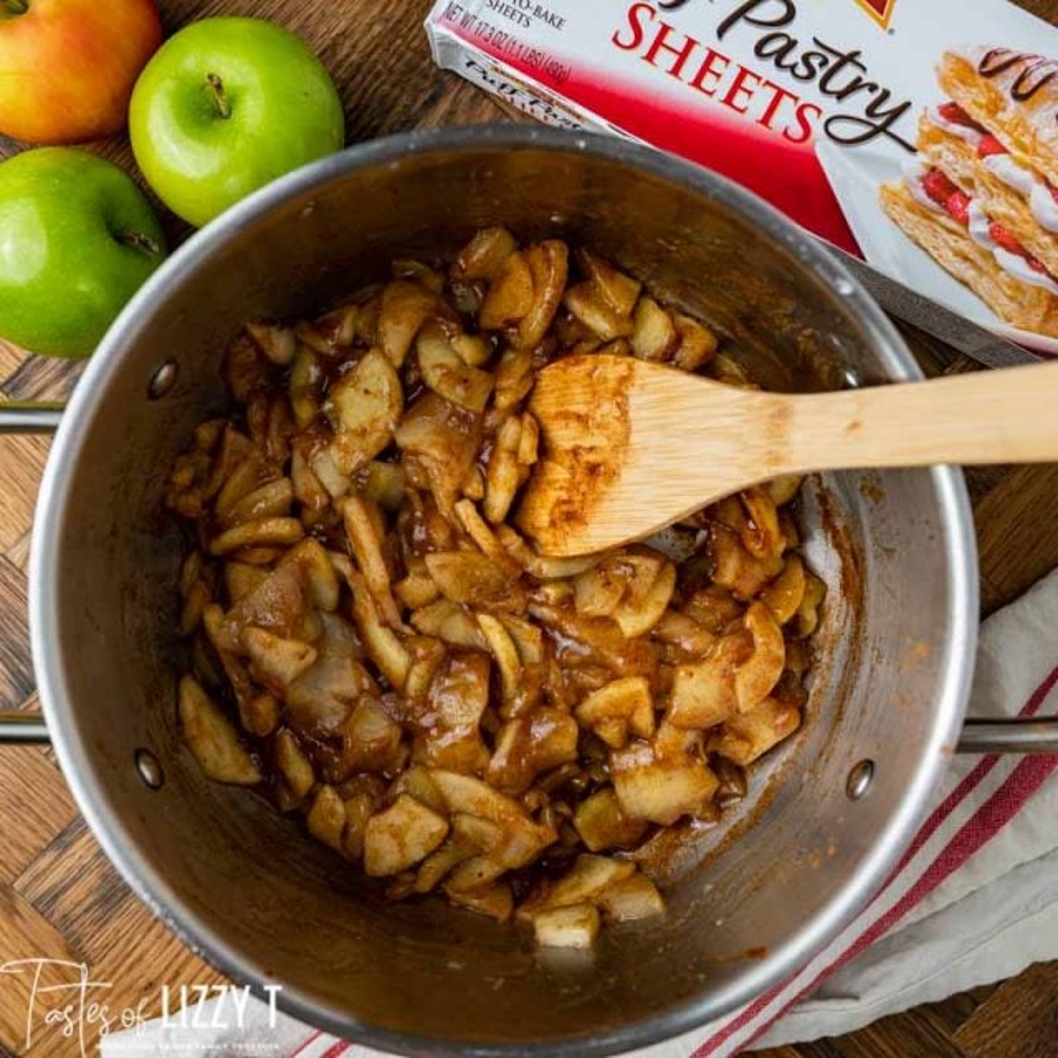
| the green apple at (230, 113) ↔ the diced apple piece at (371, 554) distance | 0.159 metres. |
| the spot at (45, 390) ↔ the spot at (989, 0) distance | 0.367 metres. |
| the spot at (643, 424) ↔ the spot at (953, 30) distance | 0.185 metres. |
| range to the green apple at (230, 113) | 0.657 metres. |
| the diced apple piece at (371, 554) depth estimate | 0.648 metres. |
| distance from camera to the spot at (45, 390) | 0.710 metres. |
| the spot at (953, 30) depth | 0.675 metres. |
